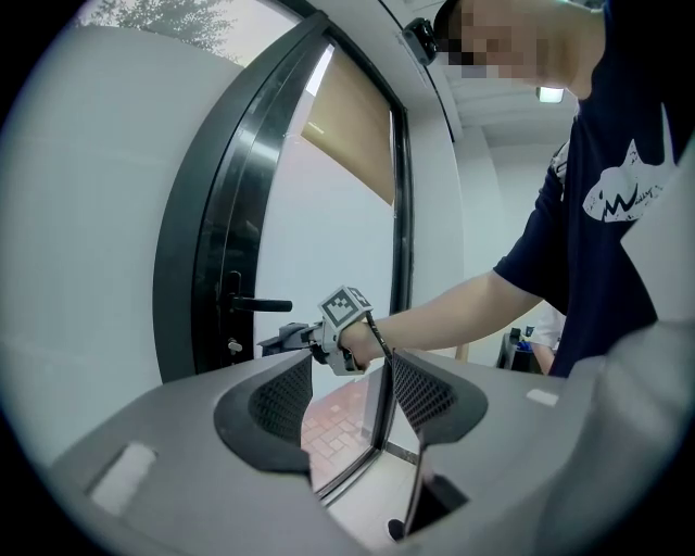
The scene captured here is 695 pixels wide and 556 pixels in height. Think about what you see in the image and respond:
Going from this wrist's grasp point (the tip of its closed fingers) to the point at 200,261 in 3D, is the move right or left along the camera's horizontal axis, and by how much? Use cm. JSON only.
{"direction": "left", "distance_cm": 25.0}

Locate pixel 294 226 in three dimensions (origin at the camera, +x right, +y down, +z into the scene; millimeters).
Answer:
(-140, -129, 405)

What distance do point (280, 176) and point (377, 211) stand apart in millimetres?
448

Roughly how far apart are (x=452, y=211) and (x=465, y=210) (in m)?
0.500

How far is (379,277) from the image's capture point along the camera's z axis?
0.718 meters

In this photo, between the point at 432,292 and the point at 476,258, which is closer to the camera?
the point at 432,292

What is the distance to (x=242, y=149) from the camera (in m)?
0.246

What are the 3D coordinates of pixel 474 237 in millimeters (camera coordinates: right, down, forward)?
(923, -286, 1022)

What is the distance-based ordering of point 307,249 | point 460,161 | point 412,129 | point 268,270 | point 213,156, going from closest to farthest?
point 213,156 < point 268,270 < point 307,249 < point 412,129 < point 460,161

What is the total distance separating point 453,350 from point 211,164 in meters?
1.090

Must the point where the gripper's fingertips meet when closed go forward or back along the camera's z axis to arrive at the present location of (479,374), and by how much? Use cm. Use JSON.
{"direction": "back", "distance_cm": 6.3}

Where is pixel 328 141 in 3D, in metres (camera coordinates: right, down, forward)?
(-0.068, -0.454, 0.460)

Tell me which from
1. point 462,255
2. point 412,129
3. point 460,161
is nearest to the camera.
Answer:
point 462,255

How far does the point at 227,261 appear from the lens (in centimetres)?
27.0

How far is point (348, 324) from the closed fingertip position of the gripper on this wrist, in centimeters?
17.6

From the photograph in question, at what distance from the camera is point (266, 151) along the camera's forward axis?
0.312 meters

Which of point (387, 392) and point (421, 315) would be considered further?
point (387, 392)

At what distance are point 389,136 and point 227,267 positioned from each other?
104.2 cm

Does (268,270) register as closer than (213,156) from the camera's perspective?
No

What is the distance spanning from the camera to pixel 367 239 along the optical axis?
64.4 centimetres

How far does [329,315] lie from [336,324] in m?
0.021

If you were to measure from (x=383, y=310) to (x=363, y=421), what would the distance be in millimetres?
694

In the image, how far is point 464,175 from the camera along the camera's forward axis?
1056mm

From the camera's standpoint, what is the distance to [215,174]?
21.3cm

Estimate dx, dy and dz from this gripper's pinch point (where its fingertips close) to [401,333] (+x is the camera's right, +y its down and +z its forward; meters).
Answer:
(0.085, 0.050, 0.165)

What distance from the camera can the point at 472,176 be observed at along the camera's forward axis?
1.019 m

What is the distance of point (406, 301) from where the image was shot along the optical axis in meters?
0.812
